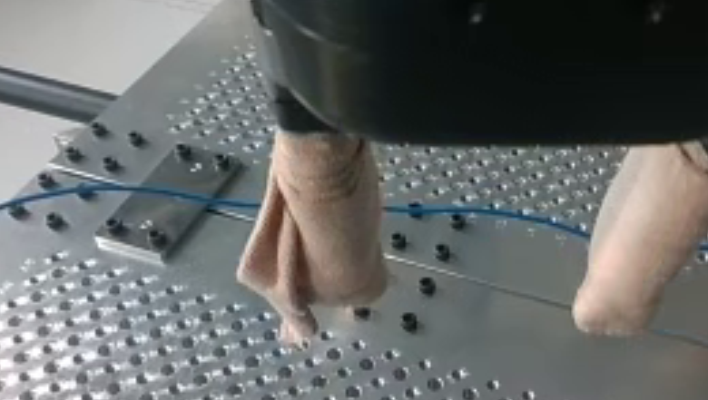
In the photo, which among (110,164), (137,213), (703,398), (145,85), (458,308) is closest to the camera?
(703,398)

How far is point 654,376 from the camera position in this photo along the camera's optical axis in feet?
1.448

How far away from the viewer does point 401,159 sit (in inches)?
23.31

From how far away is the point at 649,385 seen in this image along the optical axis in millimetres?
439

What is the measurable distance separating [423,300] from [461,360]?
0.161 ft

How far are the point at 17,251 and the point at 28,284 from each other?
30mm

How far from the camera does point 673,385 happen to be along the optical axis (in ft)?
1.436

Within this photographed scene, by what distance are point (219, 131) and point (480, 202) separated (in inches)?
7.95

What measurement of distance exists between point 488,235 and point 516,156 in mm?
85

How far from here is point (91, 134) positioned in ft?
2.042

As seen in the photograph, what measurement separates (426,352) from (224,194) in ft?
0.618

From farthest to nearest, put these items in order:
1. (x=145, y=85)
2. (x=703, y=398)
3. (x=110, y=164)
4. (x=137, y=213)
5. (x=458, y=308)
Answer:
(x=145, y=85)
(x=110, y=164)
(x=137, y=213)
(x=458, y=308)
(x=703, y=398)

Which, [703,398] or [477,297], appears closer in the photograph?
[703,398]

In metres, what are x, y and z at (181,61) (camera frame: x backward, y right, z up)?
(-0.692, -0.138, 0.112)

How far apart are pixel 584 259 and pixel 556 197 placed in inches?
2.44

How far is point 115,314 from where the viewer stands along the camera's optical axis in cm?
49.8

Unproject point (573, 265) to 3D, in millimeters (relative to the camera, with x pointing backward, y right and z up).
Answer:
(-506, 137, -41)

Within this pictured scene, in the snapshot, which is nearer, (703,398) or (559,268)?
(703,398)

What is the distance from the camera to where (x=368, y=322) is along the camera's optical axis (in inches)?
18.95

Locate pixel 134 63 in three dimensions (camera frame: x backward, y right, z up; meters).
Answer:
(-1.878, -0.472, 0.295)

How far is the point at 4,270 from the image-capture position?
1.733 feet

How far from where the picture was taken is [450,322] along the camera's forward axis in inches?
18.82

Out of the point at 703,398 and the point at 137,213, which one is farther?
the point at 137,213
